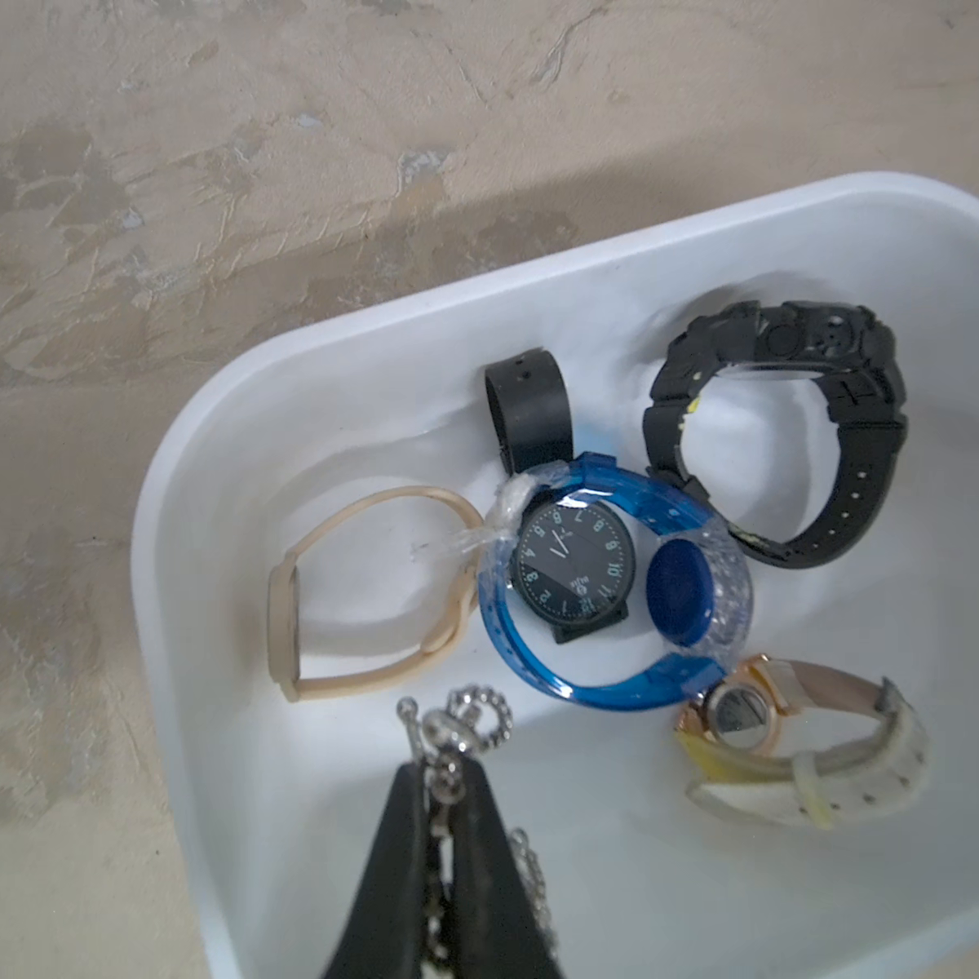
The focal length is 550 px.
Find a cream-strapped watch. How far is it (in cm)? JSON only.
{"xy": [861, 780], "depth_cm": 12.5}
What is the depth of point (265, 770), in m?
0.144
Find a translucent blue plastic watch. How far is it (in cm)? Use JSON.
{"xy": [698, 573], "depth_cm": 15.9}
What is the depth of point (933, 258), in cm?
15.7
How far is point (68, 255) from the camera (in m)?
0.202
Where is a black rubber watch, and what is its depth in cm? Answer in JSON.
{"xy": [823, 338], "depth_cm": 15.0}
